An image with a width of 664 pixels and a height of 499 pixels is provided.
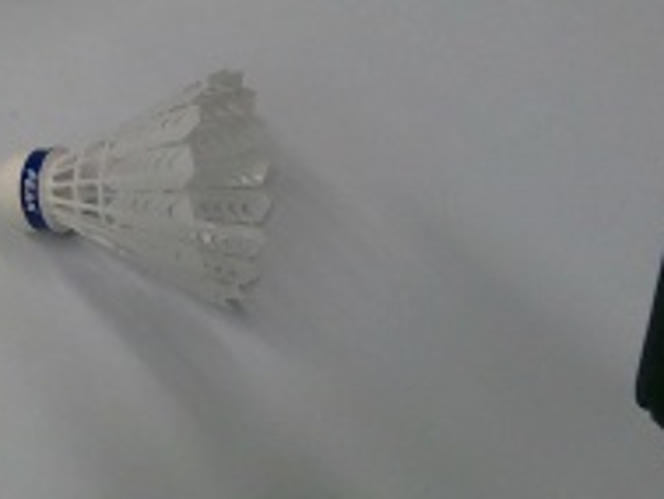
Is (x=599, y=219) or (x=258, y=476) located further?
(x=599, y=219)

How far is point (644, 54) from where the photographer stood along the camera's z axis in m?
0.293

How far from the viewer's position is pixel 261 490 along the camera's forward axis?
19.4cm

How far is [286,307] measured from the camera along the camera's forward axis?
0.222 metres

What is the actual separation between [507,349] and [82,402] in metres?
0.117

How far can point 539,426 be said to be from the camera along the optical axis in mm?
213

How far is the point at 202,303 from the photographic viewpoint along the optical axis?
0.218 m

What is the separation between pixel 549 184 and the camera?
0.257m

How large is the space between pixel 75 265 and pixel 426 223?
0.108m

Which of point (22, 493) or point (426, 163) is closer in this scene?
point (22, 493)

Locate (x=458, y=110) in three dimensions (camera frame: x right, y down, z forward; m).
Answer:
(0.042, -0.048, 0.270)

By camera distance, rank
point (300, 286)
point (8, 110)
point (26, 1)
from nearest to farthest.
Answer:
point (300, 286) < point (8, 110) < point (26, 1)

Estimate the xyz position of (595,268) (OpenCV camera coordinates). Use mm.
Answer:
(75, 5, 243)

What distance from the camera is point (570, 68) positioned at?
0.286 m

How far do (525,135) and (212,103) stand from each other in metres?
0.116

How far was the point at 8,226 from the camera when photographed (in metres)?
0.224

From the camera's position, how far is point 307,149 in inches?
9.98

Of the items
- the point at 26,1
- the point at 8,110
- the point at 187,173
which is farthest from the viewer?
the point at 26,1

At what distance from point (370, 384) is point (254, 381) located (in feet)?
0.102

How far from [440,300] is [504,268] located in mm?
23

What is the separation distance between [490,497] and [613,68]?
164mm

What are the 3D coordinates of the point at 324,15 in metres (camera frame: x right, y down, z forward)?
(-0.003, -0.088, 0.288)

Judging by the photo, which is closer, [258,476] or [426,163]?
[258,476]
